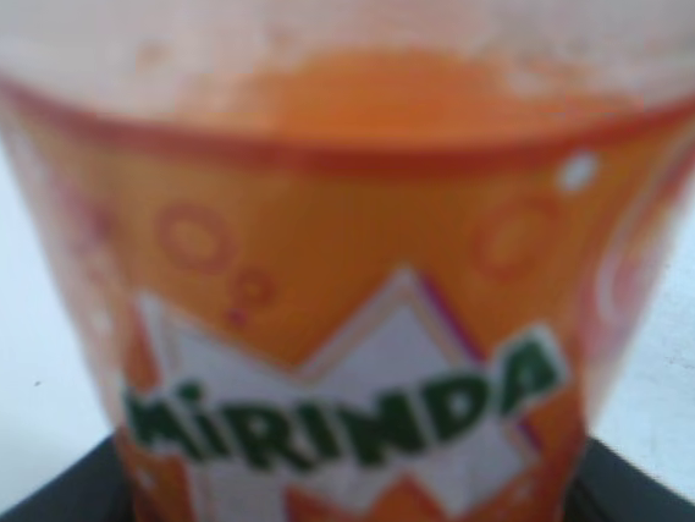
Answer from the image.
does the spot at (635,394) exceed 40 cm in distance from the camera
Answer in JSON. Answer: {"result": false}
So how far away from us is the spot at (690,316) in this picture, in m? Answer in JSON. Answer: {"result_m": 0.272}
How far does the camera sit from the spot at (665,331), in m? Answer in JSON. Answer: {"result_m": 0.265}
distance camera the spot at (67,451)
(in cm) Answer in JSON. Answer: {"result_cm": 21.1}
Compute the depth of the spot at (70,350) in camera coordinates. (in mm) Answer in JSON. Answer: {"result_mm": 243}
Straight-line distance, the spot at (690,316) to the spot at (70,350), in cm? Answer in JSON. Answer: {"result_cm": 26.4}
